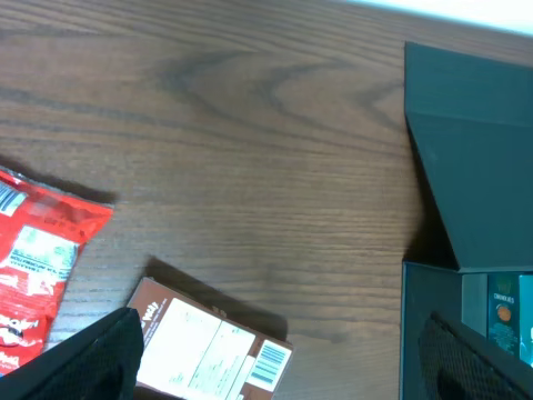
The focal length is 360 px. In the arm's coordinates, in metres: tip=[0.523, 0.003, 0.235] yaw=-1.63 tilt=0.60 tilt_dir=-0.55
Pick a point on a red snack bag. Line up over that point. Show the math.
Red snack bag: pixel (10, 229)
Spot straight below the gripper: (193, 254)
Gap right in the image ≈ -0.131 m
Gap up in the image ≈ 0.021 m
Image right, in the arm's axes = (cos(yaw), sin(yaw)) = (cos(-1.63), sin(-1.63)) = (-0.059, -0.998)
Image up, in the arm's axes = (-sin(yaw), cos(yaw)) = (0.998, -0.059)
Move = gap right × image right + gap up × image up = -0.131 × (-0.059, -0.998) + 0.021 × (0.998, -0.059) = (0.029, 0.129) m
New position = tip + move = (0.523, 0.003) + (0.029, 0.129) = (0.552, 0.132) m
Length of the move = √(0.029² + 0.129²) = 0.132 m
Lined up before the move (within 0.02 m)? 0.132 ≥ 0.02, so no
